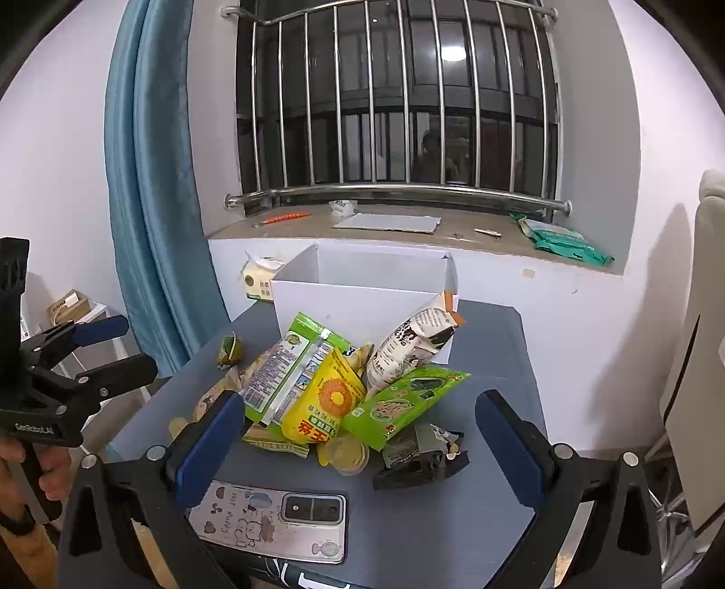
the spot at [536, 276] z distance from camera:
520 mm
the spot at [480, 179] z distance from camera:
836 mm
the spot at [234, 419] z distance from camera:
95 mm
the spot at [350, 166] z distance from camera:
974 mm
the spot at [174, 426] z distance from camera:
292 mm
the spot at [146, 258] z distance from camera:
614 mm
